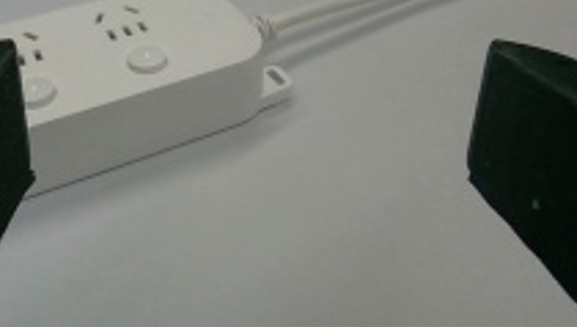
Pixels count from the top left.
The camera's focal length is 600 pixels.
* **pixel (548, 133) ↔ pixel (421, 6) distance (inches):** 9.3
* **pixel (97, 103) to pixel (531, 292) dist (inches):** 5.9
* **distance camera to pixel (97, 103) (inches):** 7.8
